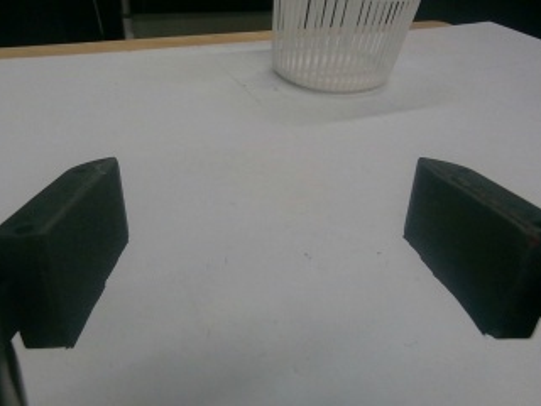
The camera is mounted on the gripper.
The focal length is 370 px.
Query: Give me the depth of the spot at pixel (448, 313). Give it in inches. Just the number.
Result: 6.9
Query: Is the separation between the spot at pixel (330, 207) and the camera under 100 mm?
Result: nope
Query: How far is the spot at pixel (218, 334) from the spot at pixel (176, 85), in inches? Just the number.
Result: 9.9
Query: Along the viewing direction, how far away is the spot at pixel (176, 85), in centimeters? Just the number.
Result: 33.1
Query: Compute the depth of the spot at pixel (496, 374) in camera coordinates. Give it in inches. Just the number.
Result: 6.1
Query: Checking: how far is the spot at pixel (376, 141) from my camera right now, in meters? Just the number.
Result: 0.293
